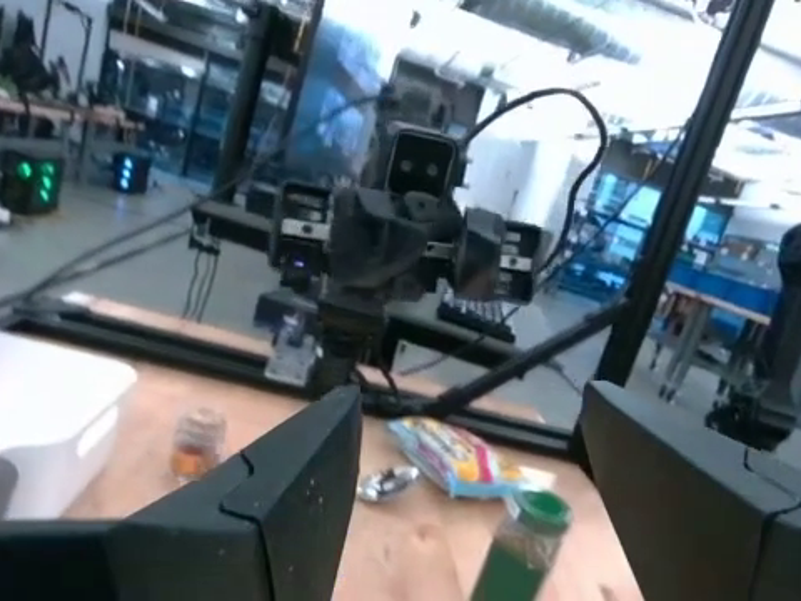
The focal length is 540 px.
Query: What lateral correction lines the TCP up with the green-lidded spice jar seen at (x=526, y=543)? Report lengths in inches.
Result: Right by 2.5 inches
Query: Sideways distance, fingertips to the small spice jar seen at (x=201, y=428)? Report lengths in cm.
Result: Left by 19.2 centimetres
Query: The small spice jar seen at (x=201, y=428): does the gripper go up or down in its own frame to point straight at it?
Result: Down
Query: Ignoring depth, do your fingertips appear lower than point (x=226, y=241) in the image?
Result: Yes
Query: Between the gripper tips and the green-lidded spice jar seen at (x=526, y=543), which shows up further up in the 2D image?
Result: The gripper tips
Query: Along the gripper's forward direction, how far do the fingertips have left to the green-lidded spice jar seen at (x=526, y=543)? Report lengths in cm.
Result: Approximately 19.6 centimetres
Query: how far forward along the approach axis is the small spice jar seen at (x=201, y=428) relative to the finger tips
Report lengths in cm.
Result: Approximately 28.9 centimetres
